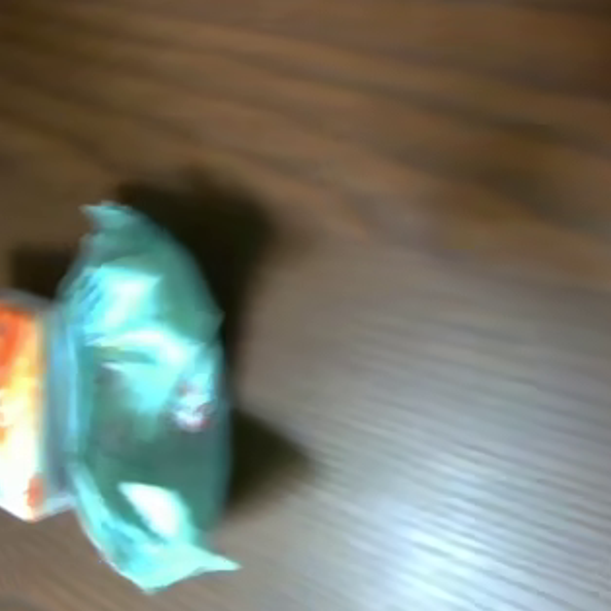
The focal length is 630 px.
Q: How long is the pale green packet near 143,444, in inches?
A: 4.5 in
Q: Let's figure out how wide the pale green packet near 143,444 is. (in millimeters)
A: 49 mm
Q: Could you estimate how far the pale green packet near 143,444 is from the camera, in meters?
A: 0.185 m
